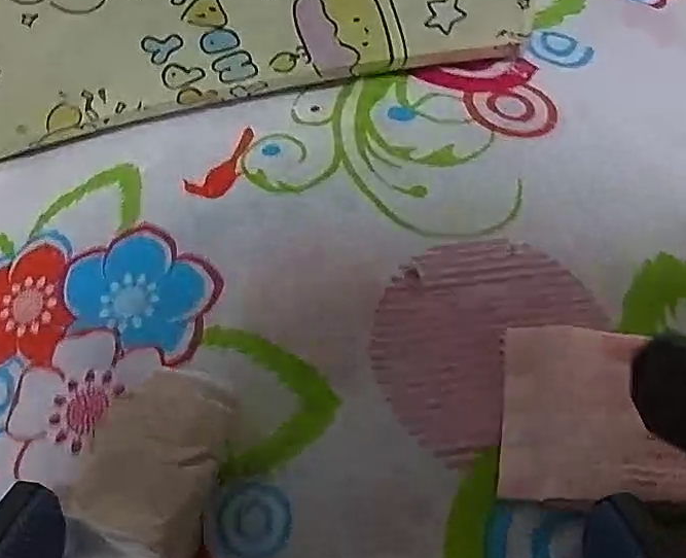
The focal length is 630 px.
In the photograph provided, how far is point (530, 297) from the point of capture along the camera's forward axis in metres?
0.144

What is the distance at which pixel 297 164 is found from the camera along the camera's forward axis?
174 mm

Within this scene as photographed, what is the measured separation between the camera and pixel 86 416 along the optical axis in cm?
12.6

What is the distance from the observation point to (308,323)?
0.462ft

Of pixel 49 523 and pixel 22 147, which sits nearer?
pixel 49 523

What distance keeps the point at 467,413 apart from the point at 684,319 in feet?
0.204

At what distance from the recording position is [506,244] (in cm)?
15.4

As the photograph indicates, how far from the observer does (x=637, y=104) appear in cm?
19.3

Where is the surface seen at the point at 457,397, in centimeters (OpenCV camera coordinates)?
(2.4, 2.5, 12.9)

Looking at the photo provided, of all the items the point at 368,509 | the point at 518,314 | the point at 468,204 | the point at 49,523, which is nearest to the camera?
the point at 49,523

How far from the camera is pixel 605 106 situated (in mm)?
191

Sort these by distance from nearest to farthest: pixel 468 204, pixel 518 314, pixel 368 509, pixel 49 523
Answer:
pixel 49 523 < pixel 368 509 < pixel 518 314 < pixel 468 204

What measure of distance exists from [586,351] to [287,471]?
2.63 inches

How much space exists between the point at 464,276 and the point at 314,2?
0.088 meters

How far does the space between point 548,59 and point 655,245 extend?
0.089 m

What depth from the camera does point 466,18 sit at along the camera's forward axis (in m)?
0.184

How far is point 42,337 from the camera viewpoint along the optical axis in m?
0.140

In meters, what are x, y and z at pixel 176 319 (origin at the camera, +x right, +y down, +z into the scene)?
(-0.038, 0.009, 0.142)

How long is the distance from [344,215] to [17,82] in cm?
10.1

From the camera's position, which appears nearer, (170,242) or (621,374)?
(621,374)

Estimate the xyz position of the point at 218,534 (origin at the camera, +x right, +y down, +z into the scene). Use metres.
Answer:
(-0.023, 0.048, 0.111)

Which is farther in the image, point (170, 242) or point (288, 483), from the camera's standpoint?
point (170, 242)

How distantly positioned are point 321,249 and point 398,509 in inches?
2.63
